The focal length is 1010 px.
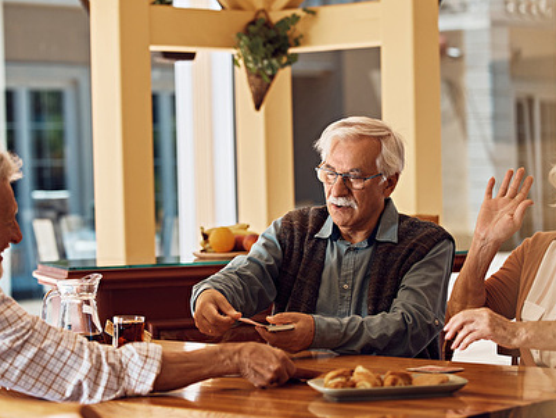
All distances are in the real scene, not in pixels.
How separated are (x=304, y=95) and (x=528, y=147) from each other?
156 cm

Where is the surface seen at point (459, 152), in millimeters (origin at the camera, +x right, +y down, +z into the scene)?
(1221, -382, 6810)

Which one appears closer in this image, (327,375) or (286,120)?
(327,375)

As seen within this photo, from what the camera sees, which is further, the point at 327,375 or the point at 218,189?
the point at 218,189

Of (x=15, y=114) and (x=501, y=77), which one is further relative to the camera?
(x=15, y=114)

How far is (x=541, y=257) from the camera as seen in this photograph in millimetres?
2672

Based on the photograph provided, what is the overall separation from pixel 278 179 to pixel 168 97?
2.27 metres

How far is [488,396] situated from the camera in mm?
1821

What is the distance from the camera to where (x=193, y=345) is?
2.47 meters

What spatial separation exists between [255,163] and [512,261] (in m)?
2.94

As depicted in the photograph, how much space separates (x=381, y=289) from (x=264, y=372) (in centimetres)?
76

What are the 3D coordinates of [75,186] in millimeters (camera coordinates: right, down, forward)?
(-1680, -184, 8340)

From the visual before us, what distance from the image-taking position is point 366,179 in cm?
276

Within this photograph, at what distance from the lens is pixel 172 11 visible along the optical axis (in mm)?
4710

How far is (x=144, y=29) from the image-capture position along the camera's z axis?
15.2 feet

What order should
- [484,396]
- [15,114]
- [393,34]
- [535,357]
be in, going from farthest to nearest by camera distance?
[15,114], [393,34], [535,357], [484,396]

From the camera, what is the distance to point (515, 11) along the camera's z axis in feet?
21.3

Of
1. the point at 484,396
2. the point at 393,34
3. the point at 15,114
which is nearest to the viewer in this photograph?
the point at 484,396

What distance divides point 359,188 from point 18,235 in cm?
103

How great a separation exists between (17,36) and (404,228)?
584 centimetres

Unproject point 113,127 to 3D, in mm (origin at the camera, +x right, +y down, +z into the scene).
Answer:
(-759, -376, 4632)

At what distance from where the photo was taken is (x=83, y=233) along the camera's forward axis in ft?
27.0

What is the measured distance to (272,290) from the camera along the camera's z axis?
9.39 ft
